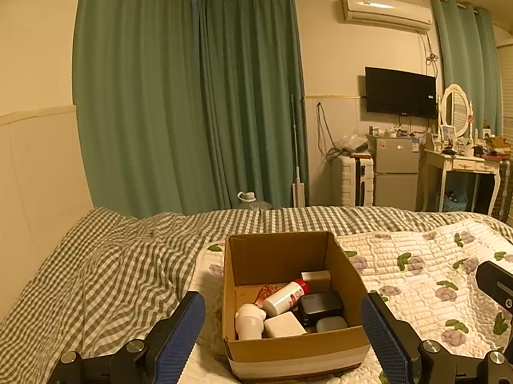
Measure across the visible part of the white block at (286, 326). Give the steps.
Real span ~ 5.1 cm
Edge pixels: (265, 333), (299, 322)
Apparent span = sqrt((299 - 265)**2 + (333 - 322)**2) = 36 px
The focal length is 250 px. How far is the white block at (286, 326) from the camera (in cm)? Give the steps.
Distance from the camera = focal length * real span / apparent span = 250 * 5.1 / 36 = 35.4 cm
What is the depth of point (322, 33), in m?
1.734
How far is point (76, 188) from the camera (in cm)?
67.5
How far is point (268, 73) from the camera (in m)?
1.952
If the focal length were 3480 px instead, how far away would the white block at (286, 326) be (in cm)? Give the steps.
Distance from the camera = focal length * real span / apparent span = 3480 * 5.1 / 36 = 493.0 cm
